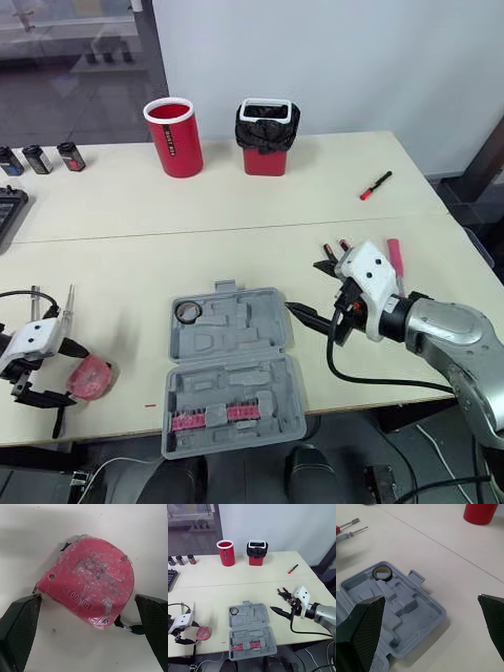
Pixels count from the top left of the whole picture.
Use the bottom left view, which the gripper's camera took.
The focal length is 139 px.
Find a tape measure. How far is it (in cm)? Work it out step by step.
Location: (89, 579)
Edges: (59, 556), (127, 602)
Apparent size = √((127 − 59)² + (602 − 556)²) = 82 px
Real size ≈ 5.3 cm
Depth = focal length × real size / apparent size = 139 × 5.3 / 82 = 9.0 cm
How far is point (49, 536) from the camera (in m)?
0.11
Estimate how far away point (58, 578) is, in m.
0.08
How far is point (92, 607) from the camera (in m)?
0.09
